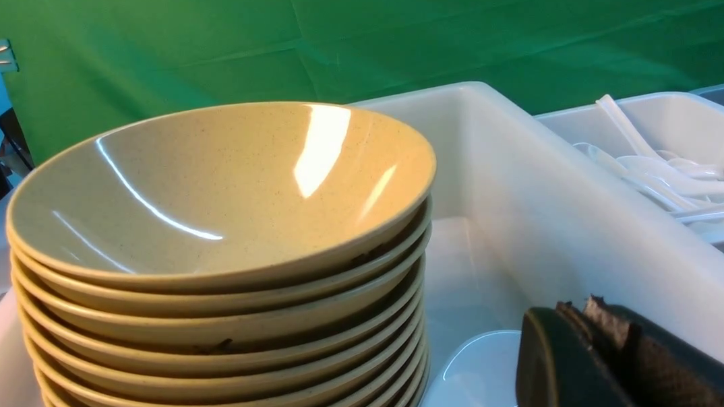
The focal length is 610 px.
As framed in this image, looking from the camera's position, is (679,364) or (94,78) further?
(94,78)

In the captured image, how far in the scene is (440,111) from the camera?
0.656 m

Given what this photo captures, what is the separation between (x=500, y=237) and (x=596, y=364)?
494 millimetres

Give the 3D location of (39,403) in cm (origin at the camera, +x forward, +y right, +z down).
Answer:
(34.2, -18.3, 11.3)

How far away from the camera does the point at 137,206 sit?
0.374 metres

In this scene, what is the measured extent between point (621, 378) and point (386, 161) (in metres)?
0.273

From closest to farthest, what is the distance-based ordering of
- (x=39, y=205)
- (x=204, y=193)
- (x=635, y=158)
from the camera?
(x=39, y=205), (x=204, y=193), (x=635, y=158)

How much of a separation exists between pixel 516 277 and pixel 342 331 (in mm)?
319

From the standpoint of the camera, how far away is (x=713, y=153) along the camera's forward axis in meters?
0.621

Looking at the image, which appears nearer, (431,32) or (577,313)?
(577,313)

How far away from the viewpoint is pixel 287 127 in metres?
0.417

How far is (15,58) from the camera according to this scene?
65.7cm

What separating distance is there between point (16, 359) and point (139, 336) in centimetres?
14.6

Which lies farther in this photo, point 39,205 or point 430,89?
point 430,89

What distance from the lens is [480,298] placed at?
1.824ft

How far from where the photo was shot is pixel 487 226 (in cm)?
61.5

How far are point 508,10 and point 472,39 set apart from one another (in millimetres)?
47

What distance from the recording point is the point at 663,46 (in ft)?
2.294

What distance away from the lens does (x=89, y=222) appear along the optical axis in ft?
1.122

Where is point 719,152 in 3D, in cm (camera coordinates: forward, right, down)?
(61.2, 35.1, -5.0)

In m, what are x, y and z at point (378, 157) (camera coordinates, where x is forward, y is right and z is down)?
(0.372, 0.010, -0.028)

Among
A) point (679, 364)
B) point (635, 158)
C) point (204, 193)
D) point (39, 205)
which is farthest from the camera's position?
point (635, 158)
